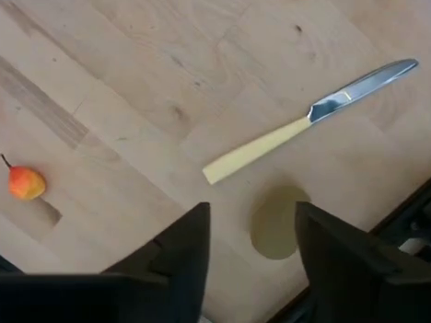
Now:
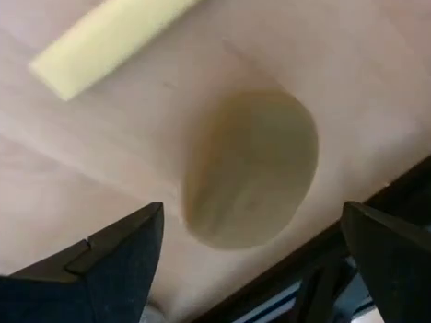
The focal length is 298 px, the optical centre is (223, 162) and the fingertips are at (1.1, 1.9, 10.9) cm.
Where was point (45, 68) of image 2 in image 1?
[207, 171]
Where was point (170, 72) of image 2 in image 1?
[251, 176]
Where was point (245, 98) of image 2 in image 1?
[280, 189]
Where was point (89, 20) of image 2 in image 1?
[236, 150]
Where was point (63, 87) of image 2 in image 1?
[211, 179]
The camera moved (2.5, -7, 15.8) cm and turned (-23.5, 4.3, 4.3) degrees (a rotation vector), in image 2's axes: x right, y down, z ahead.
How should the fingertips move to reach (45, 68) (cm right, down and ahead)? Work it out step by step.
In image 1: (207, 171)
Lens distortion: small
Corrected for the turn = (207, 171) rotated by (23.5, -4.3, -4.3) degrees = (178, 45)
Parallax in x = 178 - 45 = 133 px
Pixels from centre = 178 - 223 = -45 px
Depth = (focal length × move right - pixels from centre × move ahead) / parallax = (298 × 2.5 - (-45) × 15.8) / 133 = (745 - (-711)) / 133 = 1456 / 133 = 10.9 cm
Right of the camera = (x - centre x) × depth / focal length = (45 - 223) × 10.9 / 298 = -6.5 cm
Down from the camera = (y - centre y) × depth / focal length = (68 - 162) × 10.9 / 298 = -3.4 cm
Offset = (right, down, depth) - fingertips = (-6.5, -3.4, 10.9) - (1.1, 1.9, 10.9) = (-7.6, -5.3, 0.0) cm
If I closed now, would that point be between the fingertips? no
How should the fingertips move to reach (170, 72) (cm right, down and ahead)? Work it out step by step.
In image 1: (251, 176)
Lens distortion: small
Corrected for the turn = (251, 176) rotated by (23.5, -4.3, -4.3) degrees = (226, 48)
Parallax in x = 226 - 170 = 56 px
Pixels from centre = 226 - 223 = 3 px
Depth = (focal length × move right - pixels from centre × move ahead) / parallax = (298 × 2.5 - 3 × 15.8) / 56 = (745 - 47.4) / 56 = 697.6 / 56 = 12.5 cm
Right of the camera = (x - centre x) × depth / focal length = (170 - 223) × 12.5 / 298 = -2.2 cm
Down from the camera = (y - centre y) × depth / focal length = (72 - 162) × 12.5 / 298 = -3.8 cm
Offset = (right, down, depth) - fingertips = (-2.2, -3.8, 12.5) - (1.1, 1.9, 10.9) = (-3.3, -5.7, 1.6) cm
If I closed now, would that point be between the fingertips? no
